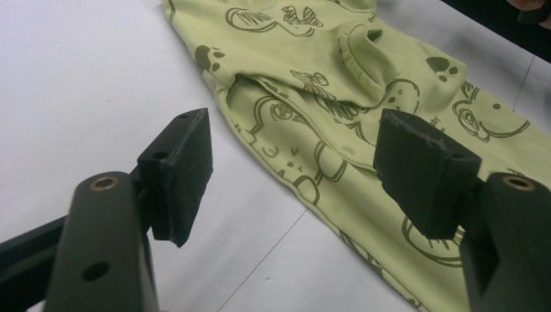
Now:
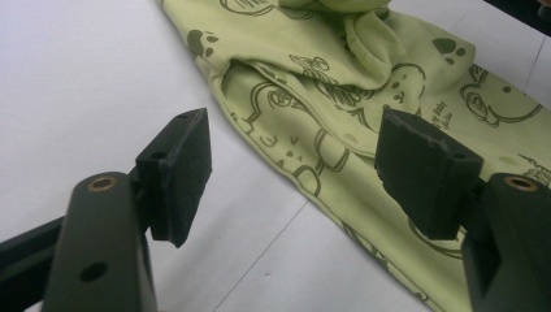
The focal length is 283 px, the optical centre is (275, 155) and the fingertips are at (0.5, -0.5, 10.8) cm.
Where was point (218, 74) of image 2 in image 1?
[224, 87]
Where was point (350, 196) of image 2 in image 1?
[347, 206]
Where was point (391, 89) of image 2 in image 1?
[388, 103]
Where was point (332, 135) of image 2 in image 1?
[330, 147]
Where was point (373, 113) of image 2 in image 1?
[370, 127]
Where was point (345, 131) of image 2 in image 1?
[342, 144]
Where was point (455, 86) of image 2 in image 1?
[448, 102]
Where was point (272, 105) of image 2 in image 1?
[274, 118]
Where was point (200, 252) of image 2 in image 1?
[204, 257]
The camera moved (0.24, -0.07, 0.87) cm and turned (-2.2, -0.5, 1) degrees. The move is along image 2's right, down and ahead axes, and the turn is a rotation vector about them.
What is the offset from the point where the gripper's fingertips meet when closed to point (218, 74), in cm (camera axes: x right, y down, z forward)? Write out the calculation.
Same point in image 1: (224, 87)
Lens distortion: small
Corrected for the turn = (224, 87) rotated by (2.2, 0.5, -1) degrees = (225, 76)
Parallax in x = 225 - 218 = 7 px, too small to triangulate
Depth by eye: about 17.6 cm
Right of the camera = (x - centre x) * depth / focal length = (218 - 275) * 17.6 / 283 = -3.5 cm
Down from the camera = (y - centre y) * depth / focal length = (74 - 155) * 17.6 / 283 = -5.0 cm
From the fingertips = (right, down, depth) - fingertips = (-3.5, -5.0, 17.6) - (0.5, -0.5, 10.8) = (-4.0, -4.5, 6.8) cm
Between the fingers? no
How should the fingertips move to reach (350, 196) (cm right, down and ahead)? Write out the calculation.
Same point in image 1: (347, 206)
Lens distortion: small
Corrected for the turn = (347, 206) rotated by (2.2, 0.5, -1) degrees = (350, 194)
Parallax in y = 194 - 196 = -2 px, too small to triangulate
Depth by eye: about 16.0 cm
Right of the camera = (x - centre x) * depth / focal length = (350 - 275) * 16.0 / 283 = 4.2 cm
Down from the camera = (y - centre y) * depth / focal length = (196 - 155) * 16.0 / 283 = 2.3 cm
From the fingertips = (right, down, depth) - fingertips = (4.2, 2.3, 16.0) - (0.5, -0.5, 10.8) = (3.7, 2.8, 5.2) cm
Between the fingers? no
